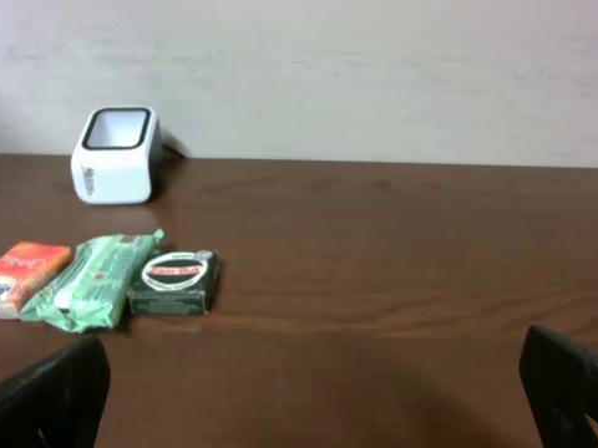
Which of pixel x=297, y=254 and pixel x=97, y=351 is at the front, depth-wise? Closer: pixel x=97, y=351
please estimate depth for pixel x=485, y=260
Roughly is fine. Approximately 16 in.
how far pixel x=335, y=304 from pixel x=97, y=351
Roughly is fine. My estimate is 11 in.
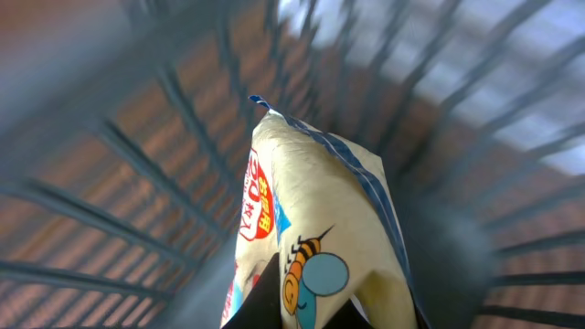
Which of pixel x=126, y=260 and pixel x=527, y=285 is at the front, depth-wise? Closer: pixel x=126, y=260
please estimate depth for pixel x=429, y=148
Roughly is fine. Approximately 10 in.
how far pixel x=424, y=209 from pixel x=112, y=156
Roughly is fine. My estimate is 12 in.
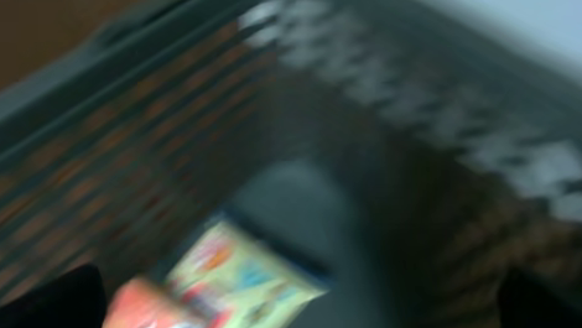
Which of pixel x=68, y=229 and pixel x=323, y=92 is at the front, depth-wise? Closer: pixel x=68, y=229
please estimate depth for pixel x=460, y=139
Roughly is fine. Approximately 11 in.
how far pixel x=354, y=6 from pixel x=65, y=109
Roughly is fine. My estimate is 8 in.
